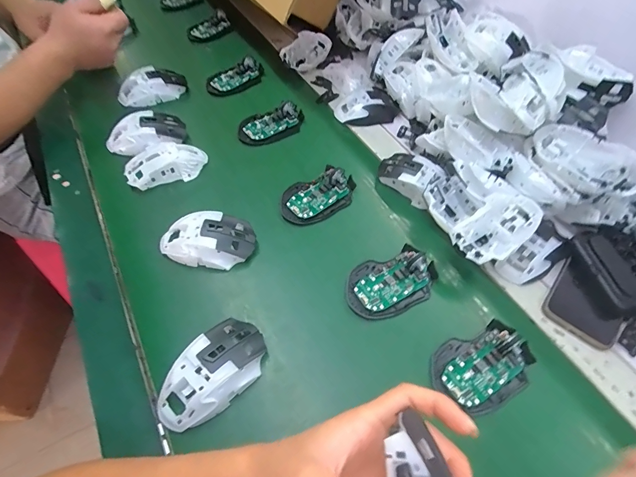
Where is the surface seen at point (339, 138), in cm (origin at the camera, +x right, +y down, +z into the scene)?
(3.7, -17.5, 63.2)

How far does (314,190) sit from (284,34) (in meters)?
0.433

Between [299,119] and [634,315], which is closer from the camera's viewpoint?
[634,315]

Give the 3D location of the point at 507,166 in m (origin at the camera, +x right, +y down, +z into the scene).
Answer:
(0.245, -0.093, 0.466)

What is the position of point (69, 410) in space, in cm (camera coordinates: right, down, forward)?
(-74.3, 51.5, 108.6)

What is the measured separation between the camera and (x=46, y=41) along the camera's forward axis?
1.660ft

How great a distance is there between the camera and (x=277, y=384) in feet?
1.224

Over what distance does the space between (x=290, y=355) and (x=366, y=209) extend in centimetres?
22.8

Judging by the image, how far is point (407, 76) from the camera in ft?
1.993

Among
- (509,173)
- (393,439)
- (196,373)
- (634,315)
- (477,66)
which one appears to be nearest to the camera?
(393,439)

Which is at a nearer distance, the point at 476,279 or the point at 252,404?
the point at 252,404

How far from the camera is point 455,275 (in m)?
0.483

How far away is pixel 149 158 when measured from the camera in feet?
1.694

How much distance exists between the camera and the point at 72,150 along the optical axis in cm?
56.3

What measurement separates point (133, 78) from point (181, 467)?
1.940 ft

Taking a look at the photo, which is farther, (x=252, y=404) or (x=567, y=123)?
(x=567, y=123)

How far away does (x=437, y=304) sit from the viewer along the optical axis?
463 millimetres

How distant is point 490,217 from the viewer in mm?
457

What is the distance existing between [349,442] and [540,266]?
345mm

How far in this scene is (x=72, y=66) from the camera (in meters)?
0.585

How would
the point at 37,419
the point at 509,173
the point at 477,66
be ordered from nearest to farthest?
the point at 509,173
the point at 477,66
the point at 37,419

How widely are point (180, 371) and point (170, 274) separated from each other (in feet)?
0.690

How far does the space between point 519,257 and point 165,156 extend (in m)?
0.494
